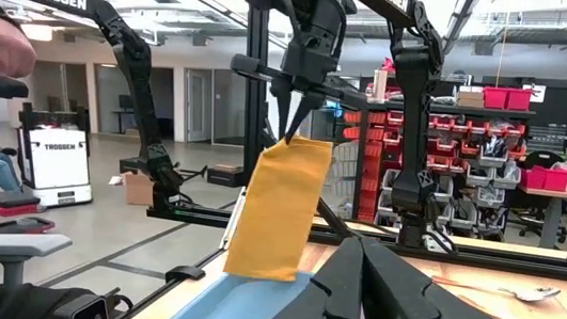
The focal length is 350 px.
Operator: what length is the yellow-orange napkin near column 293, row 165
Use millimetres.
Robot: About 216 millimetres.
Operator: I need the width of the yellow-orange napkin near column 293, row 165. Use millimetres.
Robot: About 101 millimetres.
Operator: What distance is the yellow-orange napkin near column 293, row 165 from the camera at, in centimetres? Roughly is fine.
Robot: About 50 centimetres.
